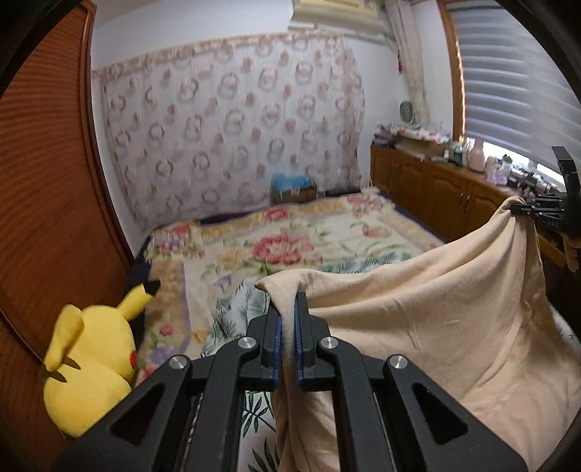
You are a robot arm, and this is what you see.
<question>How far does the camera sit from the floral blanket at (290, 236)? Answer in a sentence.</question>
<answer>The floral blanket at (290, 236) has a depth from the camera of 103.9 cm.</answer>
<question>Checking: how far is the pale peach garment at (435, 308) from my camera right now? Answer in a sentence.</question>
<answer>The pale peach garment at (435, 308) is at a depth of 13.7 cm.</answer>
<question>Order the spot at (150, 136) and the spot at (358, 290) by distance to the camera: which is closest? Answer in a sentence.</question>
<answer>Of the spot at (150, 136) and the spot at (358, 290), the lower depth value goes to the spot at (358, 290).</answer>
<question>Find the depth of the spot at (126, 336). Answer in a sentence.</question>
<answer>In this image, the depth of the spot at (126, 336) is roughly 38.5 cm.</answer>
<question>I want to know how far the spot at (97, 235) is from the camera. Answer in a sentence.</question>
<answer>The camera sees the spot at (97, 235) at a depth of 64.6 cm.</answer>
